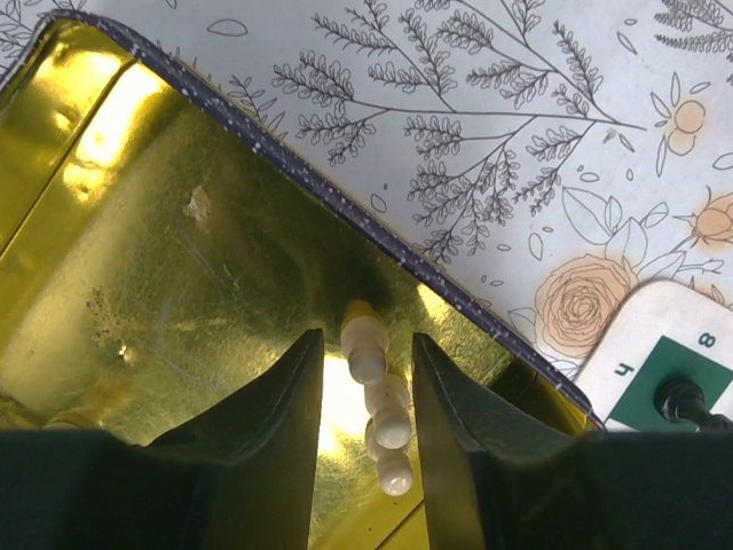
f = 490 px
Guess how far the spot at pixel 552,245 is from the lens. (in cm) 16.8 centimetres
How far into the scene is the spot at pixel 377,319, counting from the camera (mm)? 165 millimetres
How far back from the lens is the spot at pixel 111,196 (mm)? 153 millimetres
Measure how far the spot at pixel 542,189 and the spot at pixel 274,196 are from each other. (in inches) 3.5 inches
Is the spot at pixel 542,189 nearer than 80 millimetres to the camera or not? no
